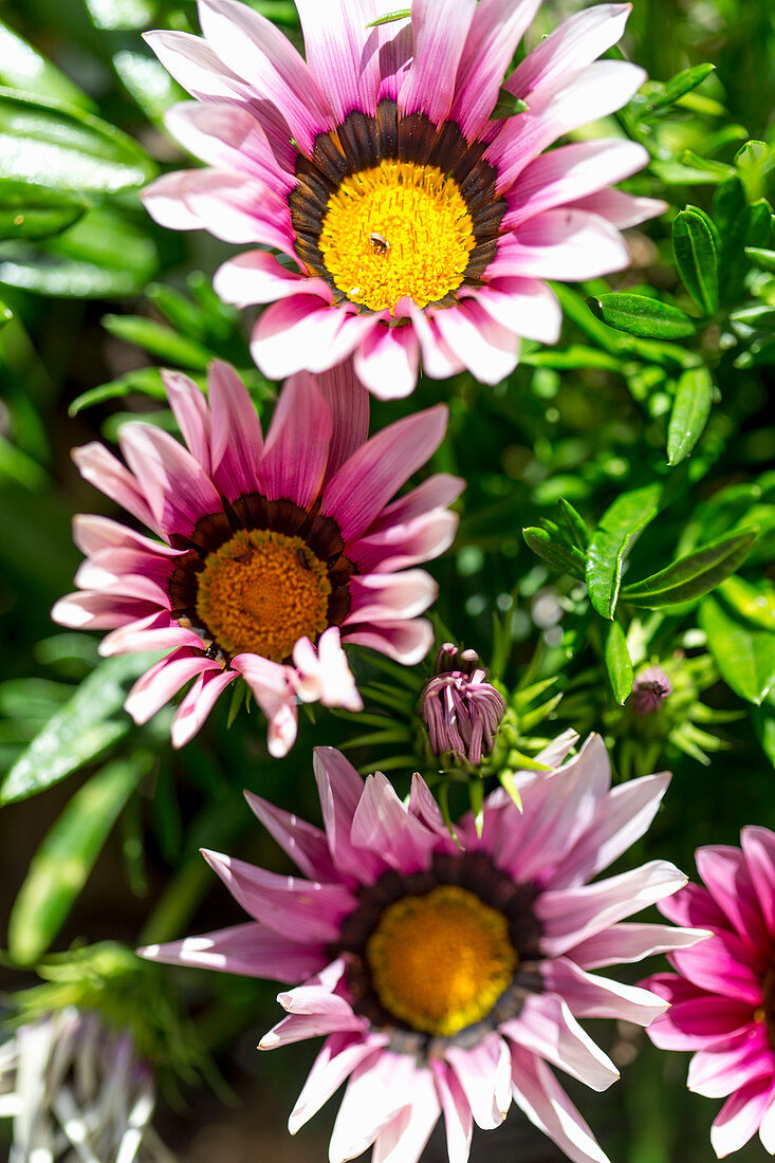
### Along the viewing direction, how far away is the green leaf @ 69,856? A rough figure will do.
Along the camera's viewing axis, the green leaf @ 69,856 is 313 millimetres out.

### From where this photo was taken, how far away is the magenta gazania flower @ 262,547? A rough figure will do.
As far as I can tell, the magenta gazania flower @ 262,547 is 260 millimetres from the camera.

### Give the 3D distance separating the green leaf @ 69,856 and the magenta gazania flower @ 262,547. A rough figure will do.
The distance from the green leaf @ 69,856 to the magenta gazania flower @ 262,547 is 91 millimetres.

